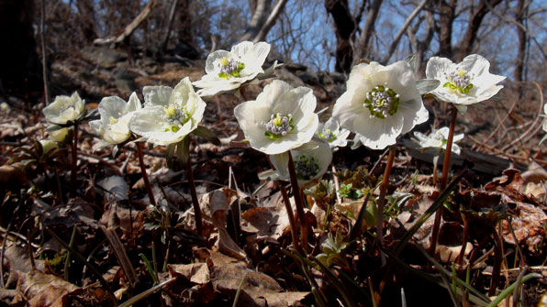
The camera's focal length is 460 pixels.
Input: Let me know the depth of the white flower at x=380, y=104. Report lengths in cm. Digits only.
Output: 15
Input: How much jaw opening does the flower center disc at x=382, y=102 require in cm? Digits only.
Output: 1
Input: Measured side to side, is the white flower at x=380, y=104 larger than 5.5 cm? Yes or no?
Output: no
